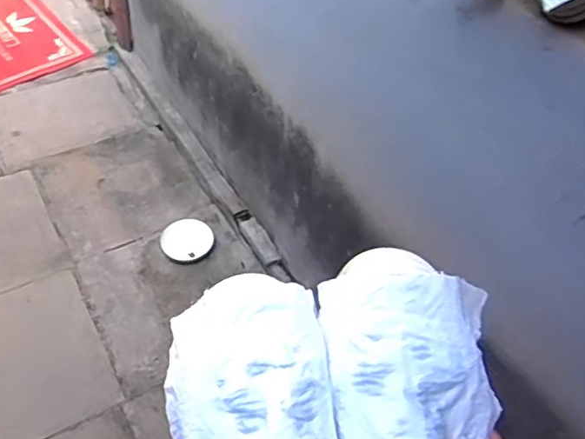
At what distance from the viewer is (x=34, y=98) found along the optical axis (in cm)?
246.0

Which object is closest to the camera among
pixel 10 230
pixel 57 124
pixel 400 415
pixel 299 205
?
pixel 400 415

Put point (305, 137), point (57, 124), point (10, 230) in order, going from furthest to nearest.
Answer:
1. point (57, 124)
2. point (10, 230)
3. point (305, 137)

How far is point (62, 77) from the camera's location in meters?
2.567

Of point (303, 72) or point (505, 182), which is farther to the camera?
point (303, 72)

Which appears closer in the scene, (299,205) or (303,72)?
(303,72)

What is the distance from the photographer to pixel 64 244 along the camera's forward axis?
1.940 meters

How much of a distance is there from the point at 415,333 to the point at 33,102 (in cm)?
246.9

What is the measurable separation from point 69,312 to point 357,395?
1575 mm

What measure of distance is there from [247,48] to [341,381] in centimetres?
136.8

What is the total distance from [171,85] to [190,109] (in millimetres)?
184

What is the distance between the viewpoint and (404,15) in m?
1.014

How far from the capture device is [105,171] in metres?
2.183

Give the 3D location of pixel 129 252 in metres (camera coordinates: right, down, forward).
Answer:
(-0.568, 0.112, 1.962)

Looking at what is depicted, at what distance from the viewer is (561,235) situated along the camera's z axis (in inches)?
35.86

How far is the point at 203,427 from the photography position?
362mm

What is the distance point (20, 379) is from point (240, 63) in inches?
43.40

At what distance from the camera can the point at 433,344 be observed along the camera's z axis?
38.2 centimetres

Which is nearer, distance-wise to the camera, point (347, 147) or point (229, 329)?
point (229, 329)

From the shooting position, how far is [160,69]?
2348mm

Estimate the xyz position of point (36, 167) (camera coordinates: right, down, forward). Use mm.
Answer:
(-981, -199, 2134)

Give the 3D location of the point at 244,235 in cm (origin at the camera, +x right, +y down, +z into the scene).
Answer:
(-17.0, 5.1, 195.4)

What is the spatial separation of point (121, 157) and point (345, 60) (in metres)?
1.297
